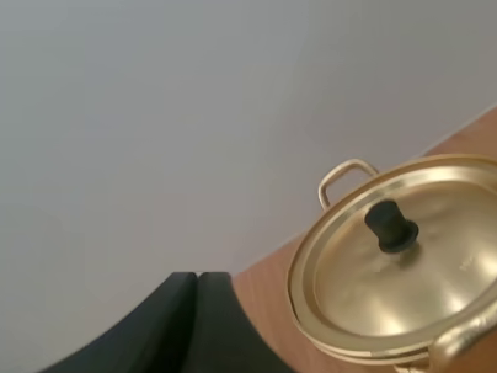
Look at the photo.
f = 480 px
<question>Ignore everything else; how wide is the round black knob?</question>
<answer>Approx. 0.020 m.</answer>
